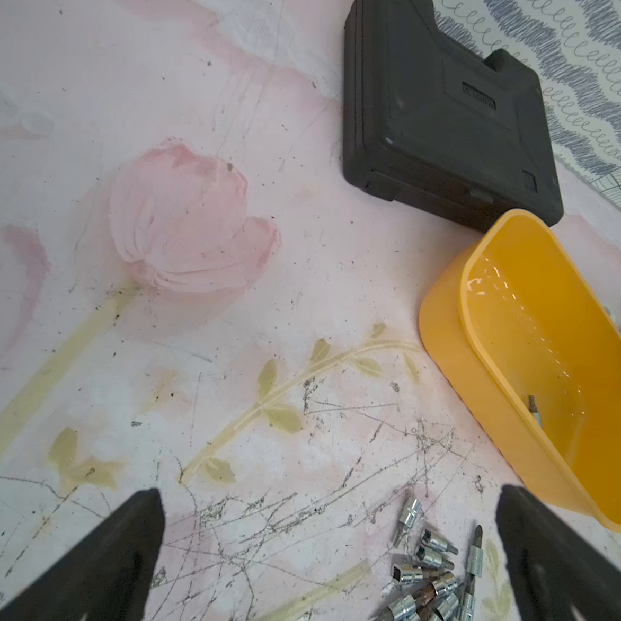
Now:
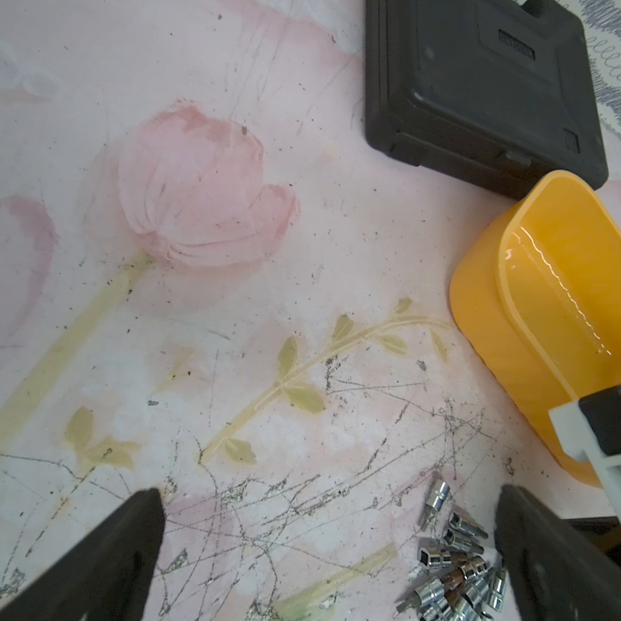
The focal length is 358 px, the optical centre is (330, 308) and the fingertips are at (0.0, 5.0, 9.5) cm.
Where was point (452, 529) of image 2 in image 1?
[424, 545]
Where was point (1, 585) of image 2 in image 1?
out of view
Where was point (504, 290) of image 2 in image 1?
[466, 318]
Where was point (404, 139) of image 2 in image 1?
[378, 177]
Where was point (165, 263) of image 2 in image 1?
[152, 290]
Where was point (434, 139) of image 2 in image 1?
[405, 178]
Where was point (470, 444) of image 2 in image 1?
[441, 463]
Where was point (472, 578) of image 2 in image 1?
[443, 593]
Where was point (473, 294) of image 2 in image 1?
[439, 321]
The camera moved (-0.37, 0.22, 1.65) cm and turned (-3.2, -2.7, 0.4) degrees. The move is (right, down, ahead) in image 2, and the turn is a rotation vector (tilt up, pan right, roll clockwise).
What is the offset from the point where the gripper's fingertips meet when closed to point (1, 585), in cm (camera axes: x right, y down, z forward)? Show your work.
Same point in image 1: out of view, so can't triangulate
Depth ≈ 15.5 cm
Right of the camera ≈ -14.3 cm
Down from the camera ≈ 11.3 cm
Offset = (right, down, depth) − fingertips = (-14.3, 11.3, 15.5) − (0.0, 5.0, 9.5) = (-14.3, 6.3, 6.0) cm
Would closing now pinch that exact spot? no
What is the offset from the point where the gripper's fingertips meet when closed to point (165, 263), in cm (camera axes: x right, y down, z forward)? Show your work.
Same point in image 1: (152, 290)
Lens distortion: small
With the camera's turn undone = (152, 290) rotated by (3.2, 2.7, -0.4) degrees = (172, 272)
Disparity in y = 272 − 263 = 9 px, too small to triangulate
Depth ≈ 21.1 cm
Right of the camera ≈ -9.7 cm
Down from the camera ≈ -2.5 cm
Offset = (right, down, depth) − fingertips = (-9.7, -2.5, 21.1) − (0.0, 5.0, 9.5) = (-9.7, -7.5, 11.6) cm
Would closing now pinch that exact spot? no
